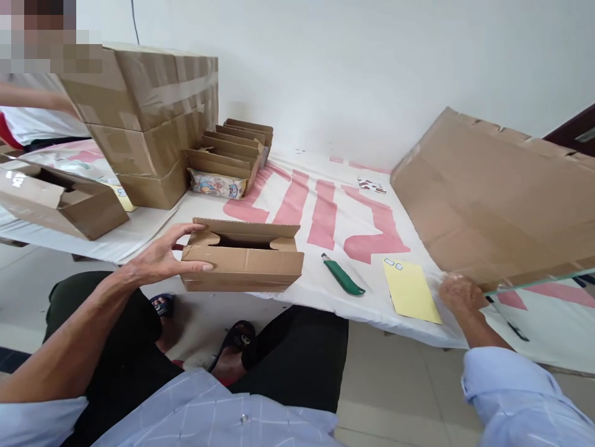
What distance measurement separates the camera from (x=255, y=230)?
37.6 cm

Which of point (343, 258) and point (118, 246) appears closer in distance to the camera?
point (118, 246)

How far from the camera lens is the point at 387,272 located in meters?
0.597

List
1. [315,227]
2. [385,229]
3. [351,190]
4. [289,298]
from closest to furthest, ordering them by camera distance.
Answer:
[289,298] → [315,227] → [385,229] → [351,190]

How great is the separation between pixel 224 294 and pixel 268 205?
1.903 feet

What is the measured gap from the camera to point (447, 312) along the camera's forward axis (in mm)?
539

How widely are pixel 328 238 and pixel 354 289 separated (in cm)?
21.0

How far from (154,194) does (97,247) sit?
0.215 metres

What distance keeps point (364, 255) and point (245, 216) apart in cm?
40.1

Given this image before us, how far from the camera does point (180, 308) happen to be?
0.746 metres

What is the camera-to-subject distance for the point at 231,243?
388 mm

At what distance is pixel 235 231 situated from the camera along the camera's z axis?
36.5cm

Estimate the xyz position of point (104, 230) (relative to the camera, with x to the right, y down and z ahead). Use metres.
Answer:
(-0.470, 0.021, 0.423)

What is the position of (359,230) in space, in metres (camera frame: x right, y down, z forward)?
(0.211, 0.033, 0.704)

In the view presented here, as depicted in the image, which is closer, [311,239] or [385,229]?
[311,239]

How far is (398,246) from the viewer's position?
696 millimetres

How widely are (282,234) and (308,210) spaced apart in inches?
13.85

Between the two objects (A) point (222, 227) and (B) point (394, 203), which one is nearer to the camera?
(A) point (222, 227)

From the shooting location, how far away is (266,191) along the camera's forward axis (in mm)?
758

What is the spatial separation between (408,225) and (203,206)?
0.767m

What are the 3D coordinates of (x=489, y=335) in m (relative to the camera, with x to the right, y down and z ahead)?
(0.344, 0.269, 0.396)

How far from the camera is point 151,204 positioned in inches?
20.62

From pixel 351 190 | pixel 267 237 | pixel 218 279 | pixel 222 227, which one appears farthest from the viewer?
pixel 351 190
